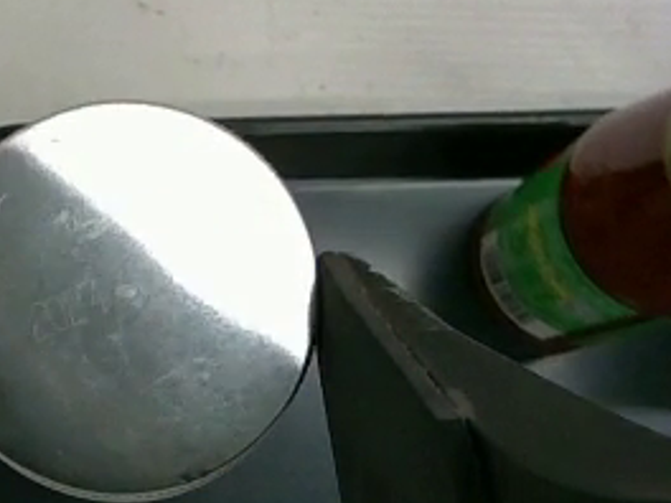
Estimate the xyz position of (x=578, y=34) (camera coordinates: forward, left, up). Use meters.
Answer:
(0.359, -0.083, 0.076)

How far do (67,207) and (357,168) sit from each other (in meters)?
0.192

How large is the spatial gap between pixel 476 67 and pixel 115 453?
24.4 centimetres

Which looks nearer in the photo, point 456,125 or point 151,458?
point 151,458

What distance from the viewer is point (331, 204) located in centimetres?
33.4

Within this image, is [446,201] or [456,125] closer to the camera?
[456,125]

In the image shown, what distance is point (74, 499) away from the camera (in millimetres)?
304

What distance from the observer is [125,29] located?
0.336 metres

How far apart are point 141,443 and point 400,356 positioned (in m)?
0.051

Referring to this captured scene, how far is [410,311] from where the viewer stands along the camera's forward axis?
0.393 ft

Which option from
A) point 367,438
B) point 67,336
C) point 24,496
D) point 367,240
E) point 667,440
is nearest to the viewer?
point 667,440

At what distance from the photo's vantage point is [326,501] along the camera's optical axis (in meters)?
0.316

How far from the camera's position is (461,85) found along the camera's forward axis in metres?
0.349

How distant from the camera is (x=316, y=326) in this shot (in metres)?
0.155

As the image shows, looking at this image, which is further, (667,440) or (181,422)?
(181,422)

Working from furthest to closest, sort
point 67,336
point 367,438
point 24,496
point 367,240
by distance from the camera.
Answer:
point 367,240 > point 24,496 > point 67,336 > point 367,438

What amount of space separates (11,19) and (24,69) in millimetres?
20

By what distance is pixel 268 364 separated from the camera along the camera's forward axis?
147mm

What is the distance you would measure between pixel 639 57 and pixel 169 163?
253 mm

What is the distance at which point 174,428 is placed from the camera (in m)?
0.142

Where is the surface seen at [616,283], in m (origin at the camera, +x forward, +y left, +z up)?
(0.247, -0.064, -0.007)

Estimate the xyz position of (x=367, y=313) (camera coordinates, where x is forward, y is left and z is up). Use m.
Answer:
(0.122, -0.003, -0.007)
